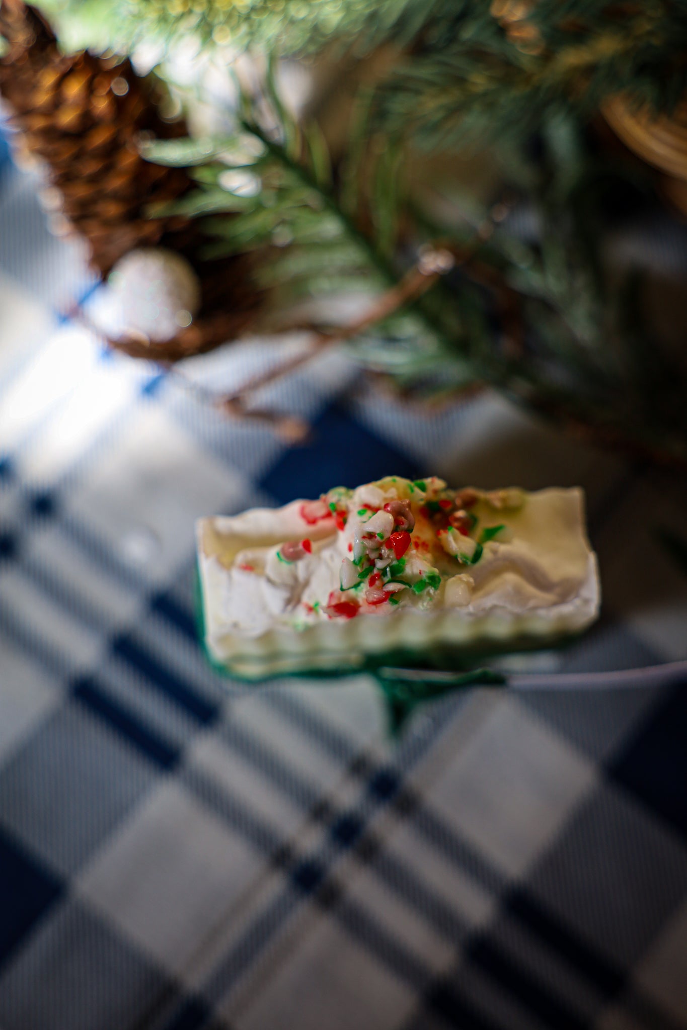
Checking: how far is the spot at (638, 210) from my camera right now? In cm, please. Approx. 27.4 cm.
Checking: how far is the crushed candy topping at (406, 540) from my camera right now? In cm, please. Approx. 17.0 cm.
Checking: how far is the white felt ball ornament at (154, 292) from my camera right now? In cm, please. Approx. 21.4 cm.
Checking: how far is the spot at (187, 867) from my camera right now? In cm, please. Approx. 25.0 cm.
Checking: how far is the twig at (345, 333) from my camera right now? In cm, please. Approx. 22.5 cm.
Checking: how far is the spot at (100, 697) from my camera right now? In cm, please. Approx. 25.6 cm.
